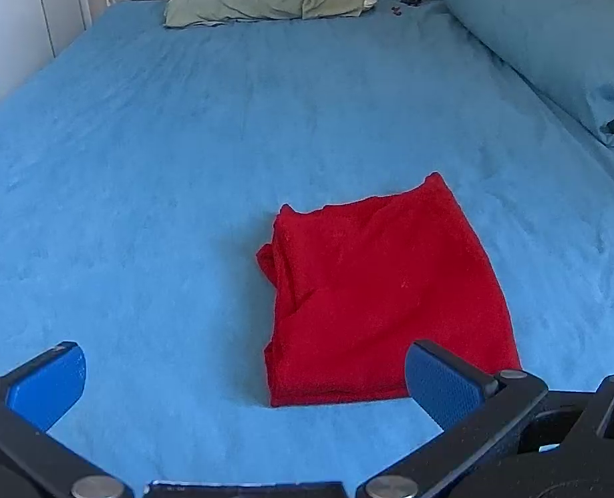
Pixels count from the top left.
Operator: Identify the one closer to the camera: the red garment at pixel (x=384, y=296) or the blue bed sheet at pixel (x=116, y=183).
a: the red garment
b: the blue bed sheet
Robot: a
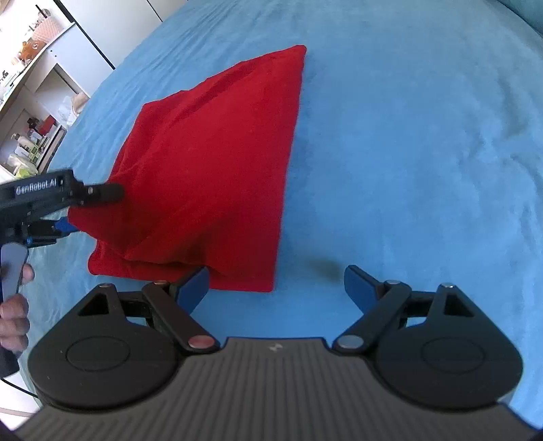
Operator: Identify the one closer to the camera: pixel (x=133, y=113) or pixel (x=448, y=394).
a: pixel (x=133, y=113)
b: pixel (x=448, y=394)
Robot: b
